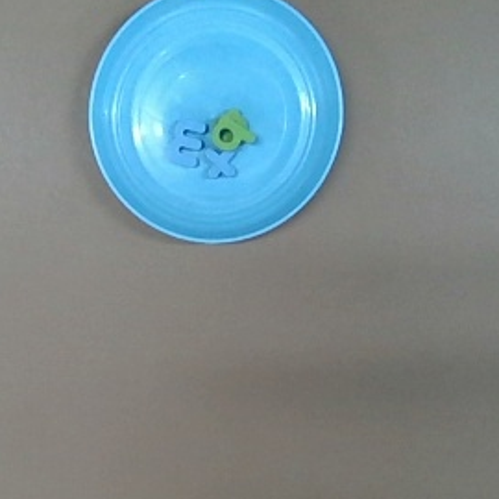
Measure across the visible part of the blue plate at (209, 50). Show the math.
Real size ≈ 19.9 cm
Edges: (89, 113), (342, 113)
Apparent size = 342 - 89 = 253 px
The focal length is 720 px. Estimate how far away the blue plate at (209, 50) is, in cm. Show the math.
Distance from the camera = focal length * real size / apparent size = 720 * 19.9 / 253 = 56.6 cm
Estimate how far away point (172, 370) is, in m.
0.62
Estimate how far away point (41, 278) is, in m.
0.61
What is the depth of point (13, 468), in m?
0.64
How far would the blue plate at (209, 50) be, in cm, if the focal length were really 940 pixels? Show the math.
Distance from the camera = focal length * real size / apparent size = 940 * 19.9 / 253 = 73.9 cm
